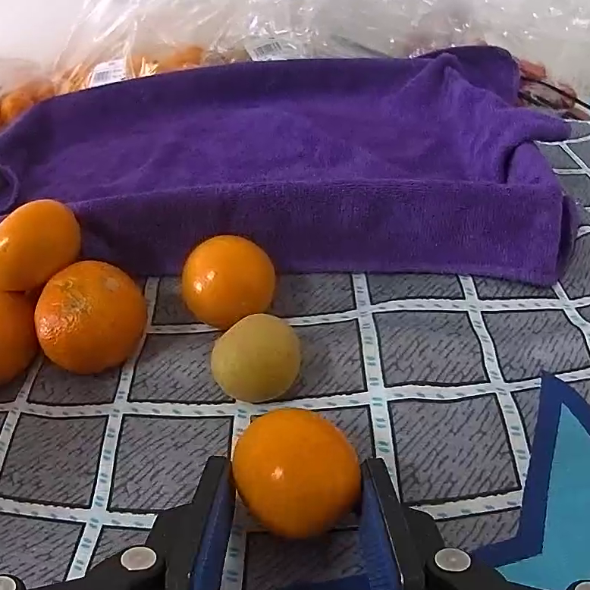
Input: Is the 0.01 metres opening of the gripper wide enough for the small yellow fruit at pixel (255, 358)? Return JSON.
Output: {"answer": false}
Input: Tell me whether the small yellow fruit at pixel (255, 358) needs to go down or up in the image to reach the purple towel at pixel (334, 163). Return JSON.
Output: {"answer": "up"}
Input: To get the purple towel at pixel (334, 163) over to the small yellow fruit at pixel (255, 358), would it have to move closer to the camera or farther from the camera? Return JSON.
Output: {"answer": "closer"}
